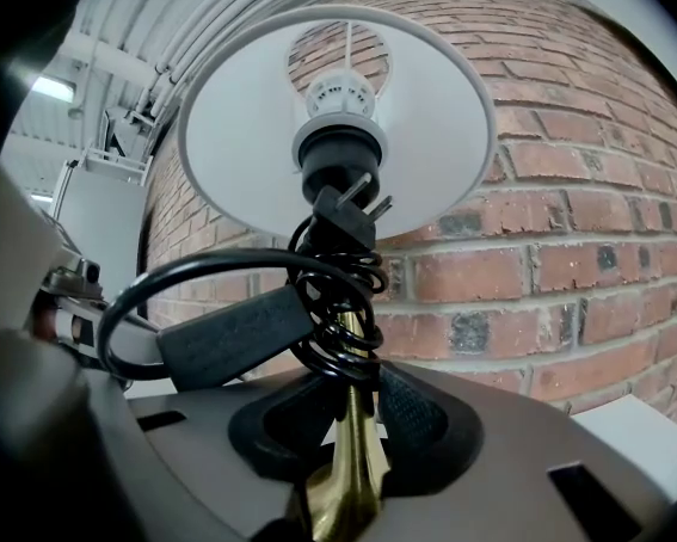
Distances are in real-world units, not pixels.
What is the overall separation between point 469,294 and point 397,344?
8.9cm

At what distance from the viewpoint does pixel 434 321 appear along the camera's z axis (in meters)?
0.158

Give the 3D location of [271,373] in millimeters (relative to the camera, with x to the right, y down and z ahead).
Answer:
(-108, 159, 257)

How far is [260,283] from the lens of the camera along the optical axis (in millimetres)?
271

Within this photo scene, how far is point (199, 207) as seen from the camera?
41.2cm

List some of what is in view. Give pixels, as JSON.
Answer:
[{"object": "lamp", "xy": [345, 479]}, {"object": "black cord", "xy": [259, 324]}, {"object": "white shade", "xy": [450, 123]}]

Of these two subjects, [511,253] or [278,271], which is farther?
[278,271]

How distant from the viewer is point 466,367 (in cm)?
13.9

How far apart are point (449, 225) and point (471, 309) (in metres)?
0.086

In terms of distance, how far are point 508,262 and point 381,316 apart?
0.139 m

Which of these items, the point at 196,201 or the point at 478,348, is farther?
the point at 196,201

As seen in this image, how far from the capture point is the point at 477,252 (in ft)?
0.466

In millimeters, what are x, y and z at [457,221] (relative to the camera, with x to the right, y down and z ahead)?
(116, -49, 151)

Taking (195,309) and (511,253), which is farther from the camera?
(195,309)

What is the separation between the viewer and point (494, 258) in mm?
134

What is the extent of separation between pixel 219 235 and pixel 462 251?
420 mm

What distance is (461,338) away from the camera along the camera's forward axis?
0.145 meters

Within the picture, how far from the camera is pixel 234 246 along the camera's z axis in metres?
0.313
